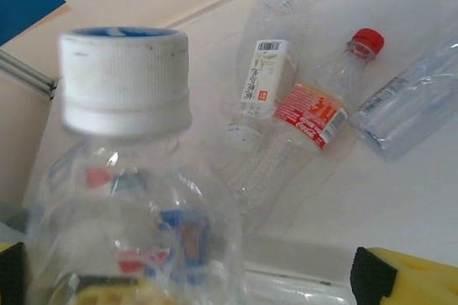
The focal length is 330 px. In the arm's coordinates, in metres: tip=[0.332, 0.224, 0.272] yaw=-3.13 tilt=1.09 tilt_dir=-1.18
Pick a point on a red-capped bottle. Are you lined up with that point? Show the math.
Red-capped bottle: pixel (314, 109)
Going straight down, the gripper lands at: (365, 302)
Error right in the picture ≈ 0.003 m
Error up in the picture ≈ 0.162 m
Picture right, in the arm's axes = (cos(yaw), sin(yaw)) = (cos(-3.13), sin(-3.13)) = (-1.000, -0.012)
Picture up, in the arm's axes = (-sin(yaw), cos(yaw)) = (0.012, -1.000)
Move = error right · picture right + error up · picture up = 0.003 · (-1.000, -0.012) + 0.162 · (0.012, -1.000) = (-0.001, -0.162) m
Target = tip + move = (0.332, 0.224) + (-0.001, -0.162) = (0.331, 0.062) m
Distance to move = √((-0.001)² + (-0.162)²) = 0.162 m
Lined up (within 0.02 m)? 0.162 ≥ 0.02, so no
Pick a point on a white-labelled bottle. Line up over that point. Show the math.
White-labelled bottle: pixel (263, 80)
Going straight down, the gripper lands at: (365, 302)
Error right in the picture ≈ -0.044 m
Error up in the picture ≈ 0.223 m
Picture right, in the arm's axes = (cos(yaw), sin(yaw)) = (cos(-3.13), sin(-3.13)) = (-1.000, -0.012)
Picture up, in the arm's axes = (-sin(yaw), cos(yaw)) = (0.012, -1.000)
Move = error right · picture right + error up · picture up = -0.044 · (-1.000, -0.012) + 0.223 · (0.012, -1.000) = (0.047, -0.222) m
Target = tip + move = (0.332, 0.224) + (0.047, -0.222) = (0.379, 0.002) m
Distance to move = √(0.047² + (-0.222)²) = 0.227 m
Lined up to begin with (within 0.02 m)? 0.227 ≥ 0.02, so no
